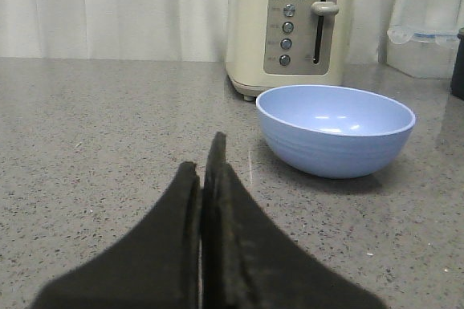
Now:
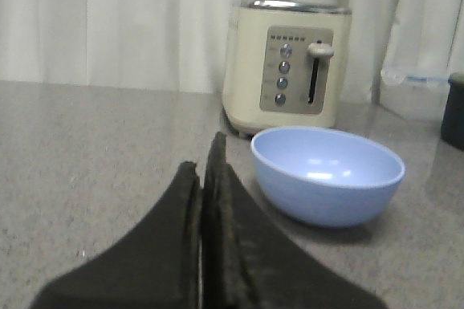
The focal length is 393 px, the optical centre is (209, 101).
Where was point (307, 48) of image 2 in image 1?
[311, 6]
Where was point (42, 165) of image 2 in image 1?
[46, 133]
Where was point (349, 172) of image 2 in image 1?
[359, 124]
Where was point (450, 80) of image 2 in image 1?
[460, 34]
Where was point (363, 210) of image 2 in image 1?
[373, 158]
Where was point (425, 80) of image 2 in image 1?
[433, 36]
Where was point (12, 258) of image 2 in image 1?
[19, 217]
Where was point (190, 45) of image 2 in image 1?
[191, 13]
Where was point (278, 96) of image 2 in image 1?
[282, 57]
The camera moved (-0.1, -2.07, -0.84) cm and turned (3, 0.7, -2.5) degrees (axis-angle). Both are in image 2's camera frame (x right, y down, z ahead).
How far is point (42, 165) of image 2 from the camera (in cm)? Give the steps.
In image 1: (46, 133)
Lens distortion: small
Corrected for the turn = (46, 133) rotated by (-3, -0.7, 2.5) degrees = (38, 147)
Disparity in y = 147 − 165 = -18 px
Pixels from centre = 147 − 101 = 46 px
Depth = (focal length × move down − pixels from centre × move ahead) / disparity = (393 × (-2.07) − 46 × (-0.84)) / (-18) = (-813.51 − (-38.64)) / (-18) = -774.87 / (-18) = 43.0 cm
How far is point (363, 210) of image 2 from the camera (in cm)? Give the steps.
In image 1: (373, 158)
Lens distortion: small
Corrected for the turn = (373, 158) rotated by (-3, -0.7, 2.5) degrees = (366, 186)
Disparity in y = 186 − 210 = -24 px
Pixels from centre = 186 − 101 = 85 px
Depth = (focal length × move down − pixels from centre × move ahead) / disparity = (393 × (-2.07) − 85 × (-0.84)) / (-24) = (-813.51 − (-71.4)) / (-24) = -742.11 / (-24) = 30.9 cm
